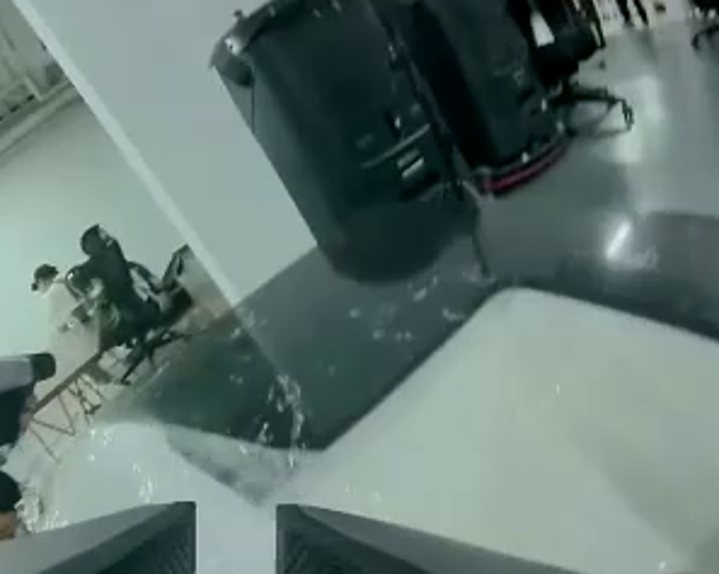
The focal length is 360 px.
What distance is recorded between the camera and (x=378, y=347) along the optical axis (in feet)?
0.936

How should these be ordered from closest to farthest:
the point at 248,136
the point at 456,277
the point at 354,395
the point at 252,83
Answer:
the point at 354,395 < the point at 456,277 < the point at 248,136 < the point at 252,83

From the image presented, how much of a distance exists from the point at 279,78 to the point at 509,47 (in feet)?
3.913

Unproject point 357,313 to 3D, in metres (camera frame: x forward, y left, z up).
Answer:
(0.338, 0.002, -0.024)

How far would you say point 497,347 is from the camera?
24.7 centimetres

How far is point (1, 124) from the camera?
2.483 metres

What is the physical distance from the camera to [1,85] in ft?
6.962

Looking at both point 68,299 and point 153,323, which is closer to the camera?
point 68,299

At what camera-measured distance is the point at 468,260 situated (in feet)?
1.111

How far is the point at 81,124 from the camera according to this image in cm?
302.9

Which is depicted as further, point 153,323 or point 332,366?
point 153,323

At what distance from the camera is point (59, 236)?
3.045 metres

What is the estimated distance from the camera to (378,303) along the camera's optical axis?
337 millimetres

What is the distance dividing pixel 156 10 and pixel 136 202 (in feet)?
11.637

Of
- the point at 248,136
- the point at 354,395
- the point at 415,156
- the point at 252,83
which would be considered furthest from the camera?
the point at 415,156

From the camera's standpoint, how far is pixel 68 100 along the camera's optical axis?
289.1cm

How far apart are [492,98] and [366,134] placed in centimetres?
77.6

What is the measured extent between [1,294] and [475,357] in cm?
455.9

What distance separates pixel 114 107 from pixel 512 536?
2.786ft

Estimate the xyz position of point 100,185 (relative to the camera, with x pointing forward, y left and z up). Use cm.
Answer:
(324.9, 269.5, 120.1)

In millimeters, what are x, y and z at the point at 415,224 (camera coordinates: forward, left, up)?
(454, -67, 74)

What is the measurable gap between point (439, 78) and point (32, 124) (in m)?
3.873

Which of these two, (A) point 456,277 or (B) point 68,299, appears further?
(B) point 68,299
